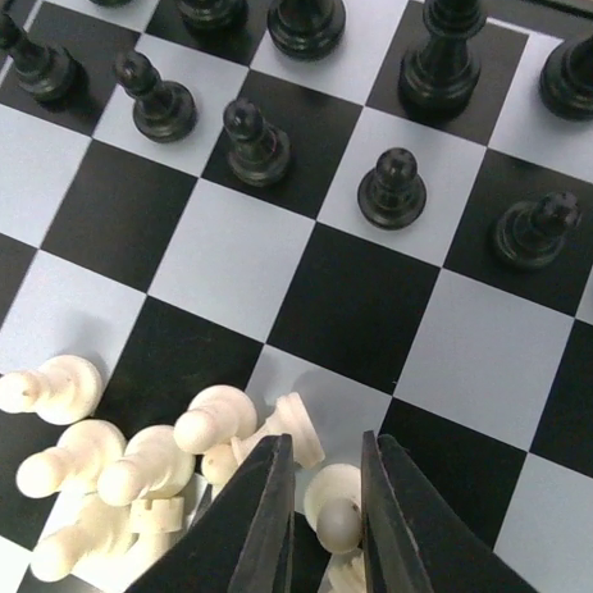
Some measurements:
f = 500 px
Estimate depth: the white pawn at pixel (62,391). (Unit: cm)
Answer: Around 10.8 centimeters.
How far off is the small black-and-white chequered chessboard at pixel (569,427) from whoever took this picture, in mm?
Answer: Around 109 millimeters.
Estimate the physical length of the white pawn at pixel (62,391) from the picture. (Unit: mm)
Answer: Around 23 millimeters.
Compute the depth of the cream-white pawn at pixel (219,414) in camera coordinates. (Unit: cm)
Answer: Around 10.0 centimeters.
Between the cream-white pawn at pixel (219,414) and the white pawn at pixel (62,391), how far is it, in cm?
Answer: Around 3.7 centimeters.
